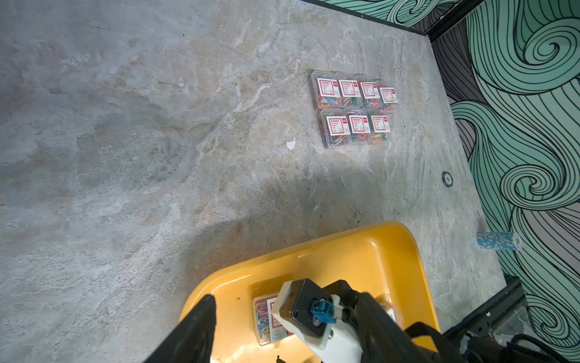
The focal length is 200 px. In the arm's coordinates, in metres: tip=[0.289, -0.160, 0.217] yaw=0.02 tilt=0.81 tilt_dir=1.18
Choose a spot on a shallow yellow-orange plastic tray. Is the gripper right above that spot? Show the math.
Shallow yellow-orange plastic tray: at (369, 256)
Going straight down, the gripper lands at: (237, 268)
Gap right in the picture ≈ 0.246 m
Gap up in the picture ≈ 0.001 m
Picture right, in the arm's axes = (cos(yaw), sin(yaw)) = (cos(0.02), sin(0.02)) = (1.000, 0.020)
Picture up, in the arm's axes = (-sin(yaw), cos(yaw)) = (-0.020, 1.000)
Move = gap right · picture right + gap up · picture up = 0.246 · (1.000, 0.020) + 0.001 · (-0.020, 1.000) = (0.246, 0.006) m
New position = tip + move = (0.289, -0.160) + (0.246, 0.006) = (0.535, -0.154) m
Distance to move = √(0.246² + 0.006²) = 0.246 m
Lined up (within 0.02 m)? 0.246 ≥ 0.02, so no
